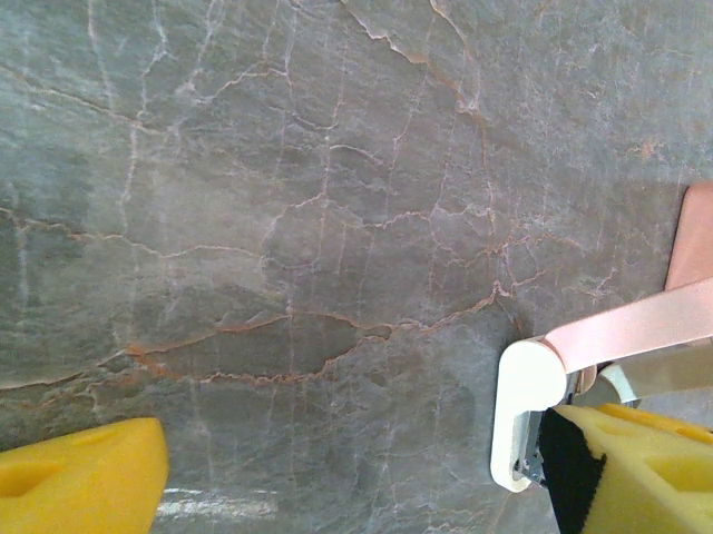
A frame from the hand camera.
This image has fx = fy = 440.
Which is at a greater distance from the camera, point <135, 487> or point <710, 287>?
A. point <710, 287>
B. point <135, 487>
A.
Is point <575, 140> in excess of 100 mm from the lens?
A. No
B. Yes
B.
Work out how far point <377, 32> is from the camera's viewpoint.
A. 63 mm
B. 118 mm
B.
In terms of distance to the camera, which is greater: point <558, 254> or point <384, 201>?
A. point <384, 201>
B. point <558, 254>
B.
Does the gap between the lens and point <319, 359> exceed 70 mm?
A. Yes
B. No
A.
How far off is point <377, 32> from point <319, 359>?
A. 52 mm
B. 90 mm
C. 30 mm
B.
